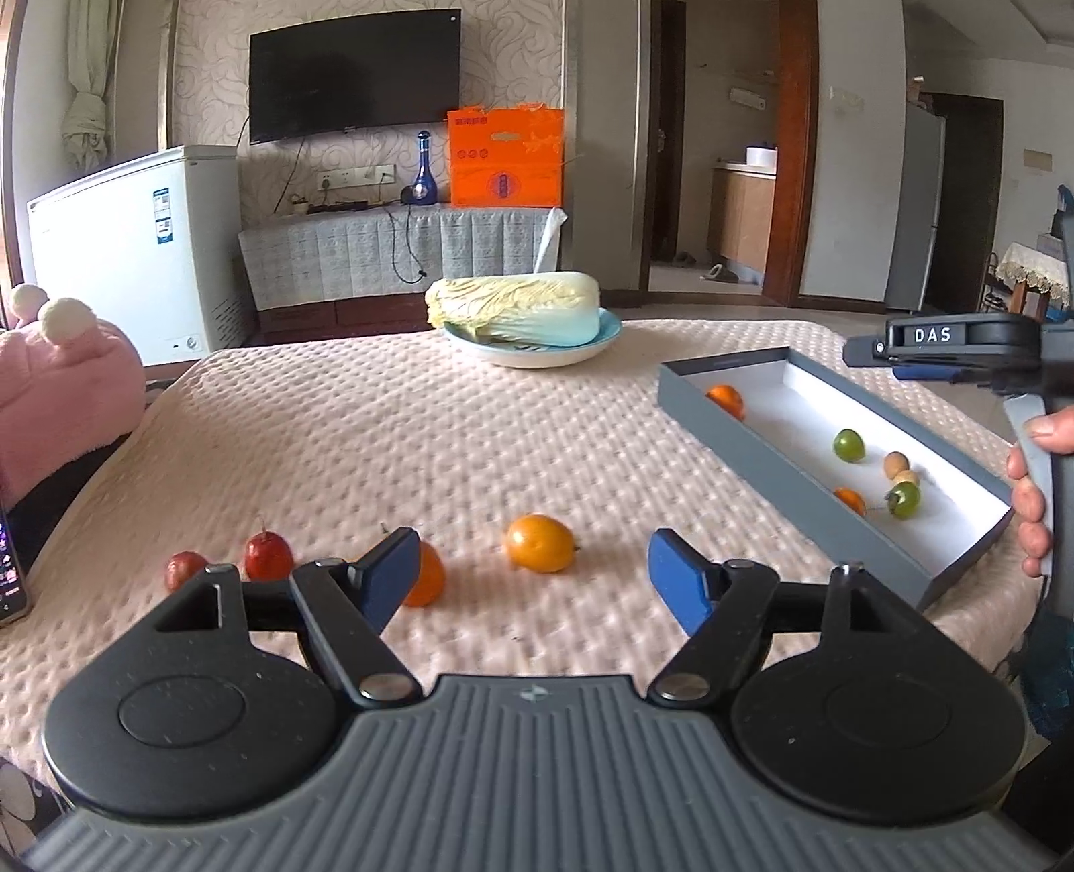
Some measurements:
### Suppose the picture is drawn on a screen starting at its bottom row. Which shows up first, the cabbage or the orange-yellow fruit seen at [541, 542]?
The orange-yellow fruit

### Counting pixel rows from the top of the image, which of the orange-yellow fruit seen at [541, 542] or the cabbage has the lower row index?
The cabbage

